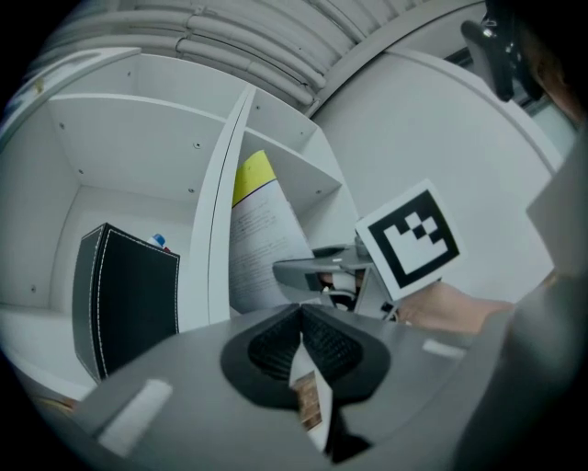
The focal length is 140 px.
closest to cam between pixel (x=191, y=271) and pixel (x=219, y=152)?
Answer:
Pixel (x=191, y=271) is nearer the lens.
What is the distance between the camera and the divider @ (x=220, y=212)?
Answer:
I'd estimate 11.7 cm.
